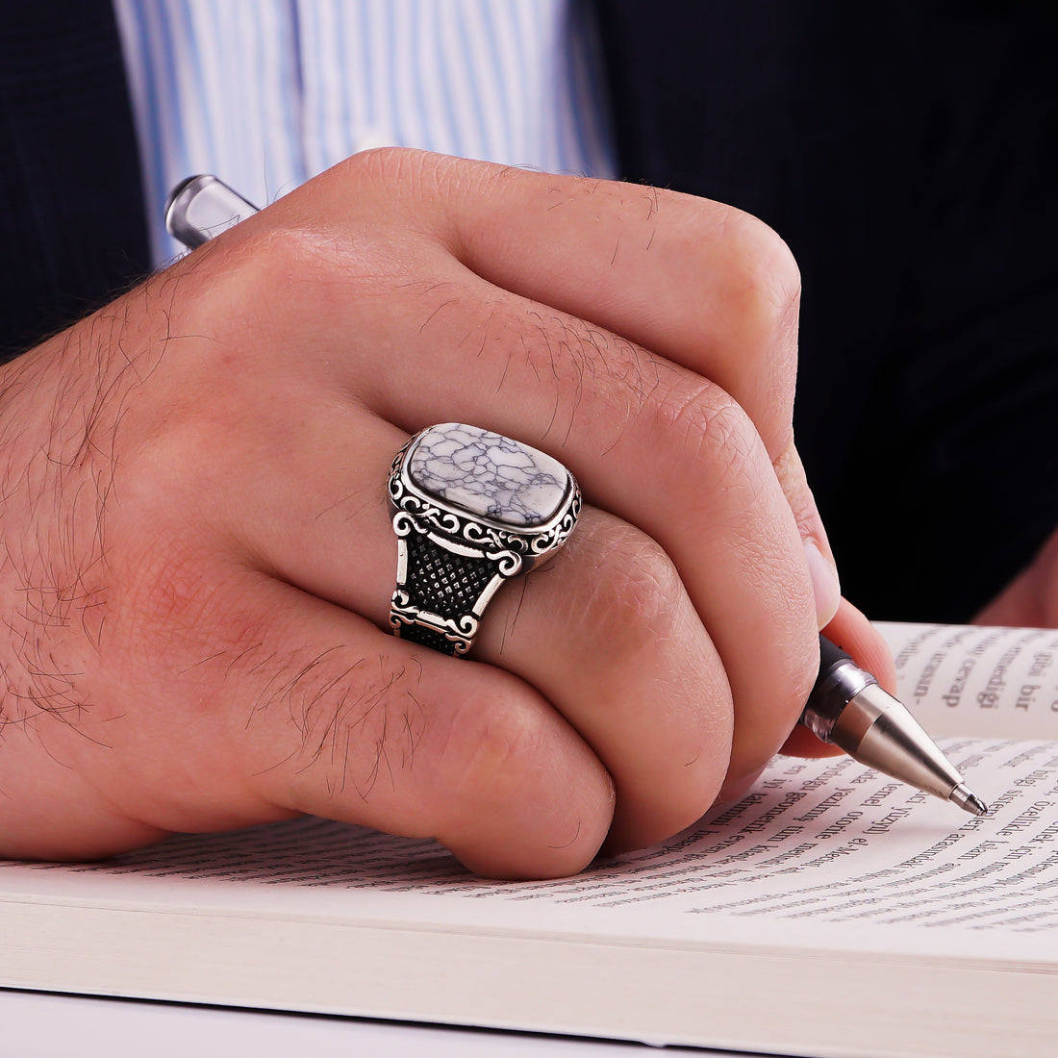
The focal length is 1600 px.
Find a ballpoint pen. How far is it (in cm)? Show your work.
Position in the image: (838, 683)
Edges: (178, 188), (984, 810)
Apparent size = √((984 − 178)² + (810 − 188)²) = 1018 px
Actual size ≈ 13.6 cm
Depth = focal length × actual size / apparent size = 1600 × 13.6 / 1018 = 21.4 cm
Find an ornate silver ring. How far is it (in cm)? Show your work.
Position in the image: (469, 526)
Edges: (413, 641), (512, 441)
Apparent size = √((512 − 413)² + (641 − 441)²) = 223 px
Actual size ≈ 2.6 cm
Depth = focal length × actual size / apparent size = 1600 × 2.6 / 223 = 18.7 cm
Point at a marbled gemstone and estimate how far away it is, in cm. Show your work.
Position in the image: (488, 475)
Edges: (412, 450), (562, 498)
Apparent size = √((562 − 412)² + (498 − 450)²) = 157 px
Actual size ≈ 1.8 cm
Depth = focal length × actual size / apparent size = 1600 × 1.8 / 157 = 18.3 cm
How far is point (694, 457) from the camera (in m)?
0.192
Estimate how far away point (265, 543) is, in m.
0.199
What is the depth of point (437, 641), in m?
0.191
